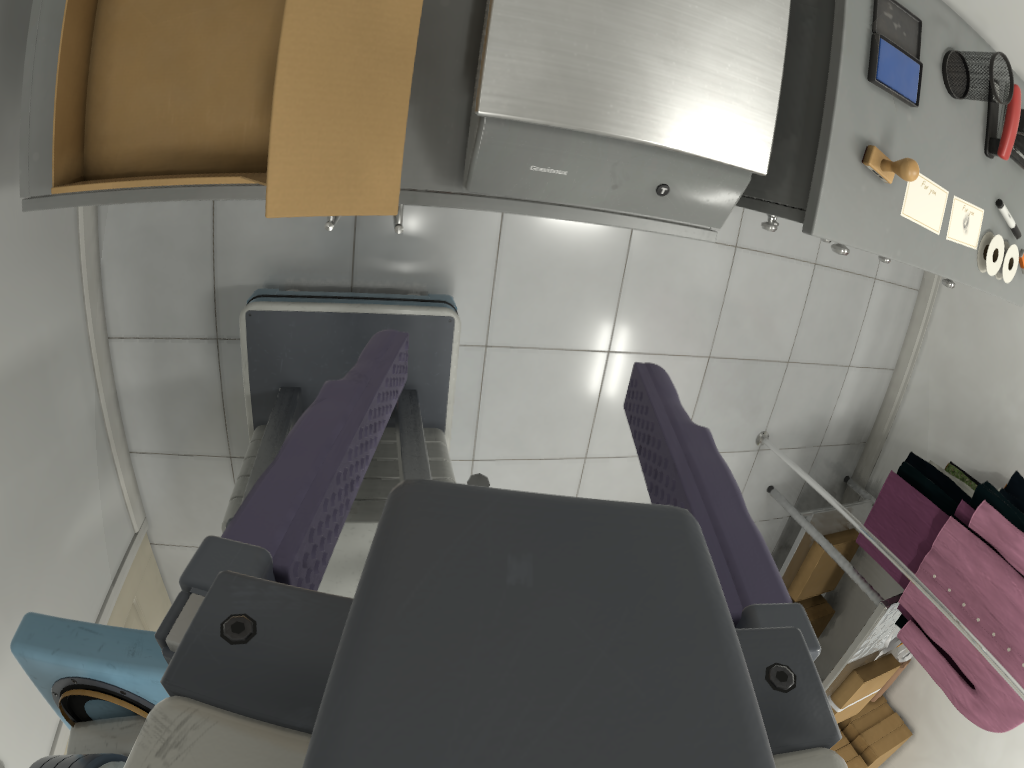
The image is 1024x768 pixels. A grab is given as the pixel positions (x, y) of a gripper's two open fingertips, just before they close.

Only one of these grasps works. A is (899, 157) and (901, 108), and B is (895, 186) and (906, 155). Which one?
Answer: B

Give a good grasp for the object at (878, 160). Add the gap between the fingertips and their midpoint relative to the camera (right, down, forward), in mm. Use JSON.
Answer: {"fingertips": [[894, 184], [904, 153]], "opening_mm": 49, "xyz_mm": [504, -280, 523]}

